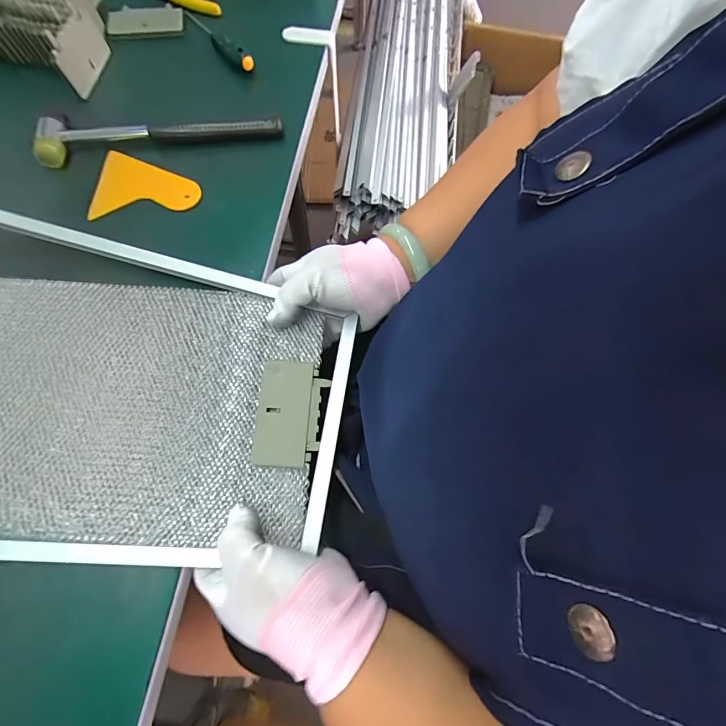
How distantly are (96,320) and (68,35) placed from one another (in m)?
0.322

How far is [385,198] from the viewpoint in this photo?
21.97 inches

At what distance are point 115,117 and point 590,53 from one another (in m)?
0.608

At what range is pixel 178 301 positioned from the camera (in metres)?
0.333

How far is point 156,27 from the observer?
1.508ft

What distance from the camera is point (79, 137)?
386mm

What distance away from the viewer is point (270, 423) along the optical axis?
302 millimetres

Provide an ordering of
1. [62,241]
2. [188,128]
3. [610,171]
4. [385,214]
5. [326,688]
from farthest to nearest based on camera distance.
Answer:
[385,214], [188,128], [62,241], [326,688], [610,171]

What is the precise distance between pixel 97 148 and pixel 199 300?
0.718 ft

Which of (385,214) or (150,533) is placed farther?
(385,214)

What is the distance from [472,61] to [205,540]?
755 mm

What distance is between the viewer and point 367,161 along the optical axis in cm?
55.8

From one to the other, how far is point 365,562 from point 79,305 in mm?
322

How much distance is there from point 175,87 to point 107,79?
0.082 meters

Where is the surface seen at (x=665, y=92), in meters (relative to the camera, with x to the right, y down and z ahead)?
(0.112, -0.100, 0.143)

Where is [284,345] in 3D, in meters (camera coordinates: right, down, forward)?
(-0.068, -0.015, 0.329)

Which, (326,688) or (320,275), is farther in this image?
(320,275)

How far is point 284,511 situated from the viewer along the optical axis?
28.3 cm

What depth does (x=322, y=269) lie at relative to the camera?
302mm

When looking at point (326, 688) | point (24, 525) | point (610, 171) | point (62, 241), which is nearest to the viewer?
point (610, 171)

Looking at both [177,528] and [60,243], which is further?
[60,243]

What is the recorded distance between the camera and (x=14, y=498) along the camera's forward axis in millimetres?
269

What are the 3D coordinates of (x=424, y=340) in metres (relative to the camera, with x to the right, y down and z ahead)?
(0.041, -0.015, 0.254)
